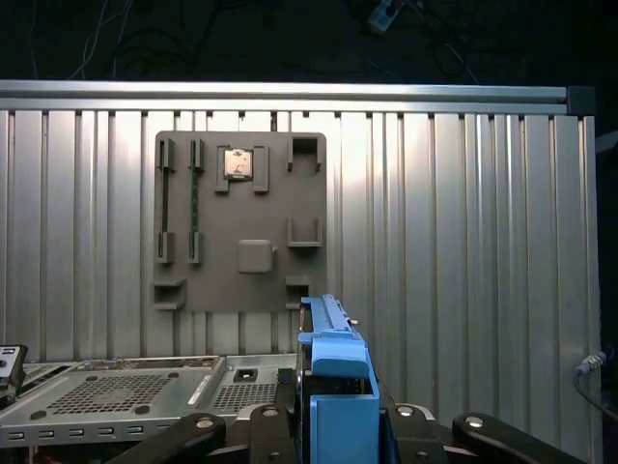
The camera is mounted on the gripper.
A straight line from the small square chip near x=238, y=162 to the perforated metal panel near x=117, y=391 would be 27.0cm long.
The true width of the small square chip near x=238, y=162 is 3.3cm.
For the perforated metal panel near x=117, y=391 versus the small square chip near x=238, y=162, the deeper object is the small square chip.
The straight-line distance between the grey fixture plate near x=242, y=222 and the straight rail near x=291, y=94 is 17.3cm.
